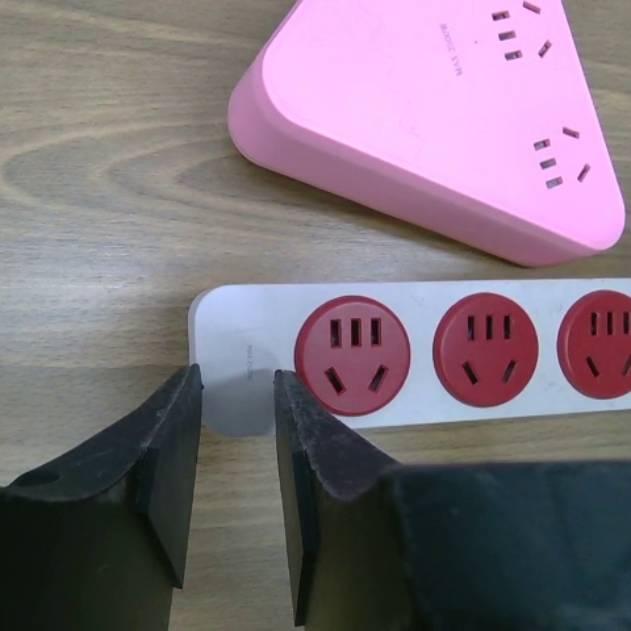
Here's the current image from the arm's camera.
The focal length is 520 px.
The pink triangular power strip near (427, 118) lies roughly 92 mm from the fingertips.
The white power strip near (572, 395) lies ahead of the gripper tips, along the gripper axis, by 8 mm.
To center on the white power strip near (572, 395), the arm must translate right.
